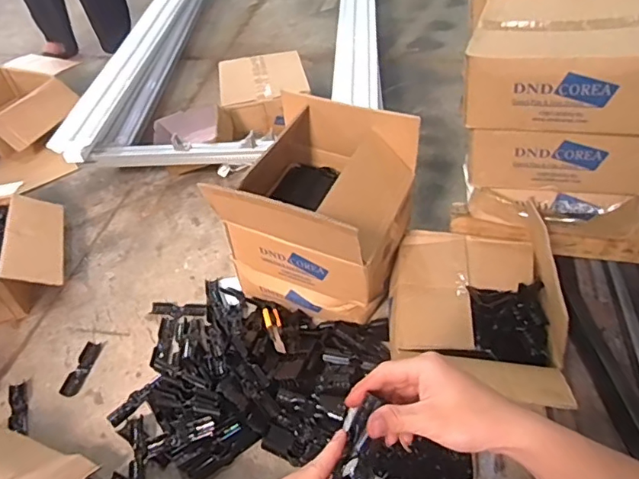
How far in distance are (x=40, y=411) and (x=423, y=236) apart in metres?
0.871

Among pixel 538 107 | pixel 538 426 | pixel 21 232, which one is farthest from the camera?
pixel 21 232

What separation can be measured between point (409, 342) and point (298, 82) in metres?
0.992

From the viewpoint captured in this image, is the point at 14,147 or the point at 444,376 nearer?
the point at 444,376

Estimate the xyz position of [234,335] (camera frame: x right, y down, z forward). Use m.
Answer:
(-0.179, 0.203, 1.106)

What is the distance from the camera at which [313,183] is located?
116.5 centimetres

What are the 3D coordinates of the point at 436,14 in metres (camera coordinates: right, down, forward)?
(0.473, -0.910, 2.126)

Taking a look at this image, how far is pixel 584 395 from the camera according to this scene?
1006 millimetres

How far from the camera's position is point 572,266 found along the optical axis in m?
1.189

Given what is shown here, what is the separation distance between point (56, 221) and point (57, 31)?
43.37 inches

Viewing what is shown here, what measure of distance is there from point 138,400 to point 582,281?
38.91 inches

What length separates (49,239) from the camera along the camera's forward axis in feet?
4.211

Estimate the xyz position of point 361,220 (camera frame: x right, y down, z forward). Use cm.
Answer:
(9.2, -4.1, 116.3)

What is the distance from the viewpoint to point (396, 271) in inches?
43.61

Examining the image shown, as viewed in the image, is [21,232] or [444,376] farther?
[21,232]

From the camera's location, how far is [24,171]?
1649 millimetres

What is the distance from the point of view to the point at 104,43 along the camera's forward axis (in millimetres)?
2041

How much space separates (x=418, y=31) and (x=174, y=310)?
61.34 inches

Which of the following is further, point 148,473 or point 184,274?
point 184,274

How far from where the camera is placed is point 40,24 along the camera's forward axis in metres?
2.045

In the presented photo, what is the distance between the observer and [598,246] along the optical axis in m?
1.124

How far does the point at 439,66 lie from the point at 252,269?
1174 mm

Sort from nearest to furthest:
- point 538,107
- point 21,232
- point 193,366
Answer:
point 538,107, point 193,366, point 21,232
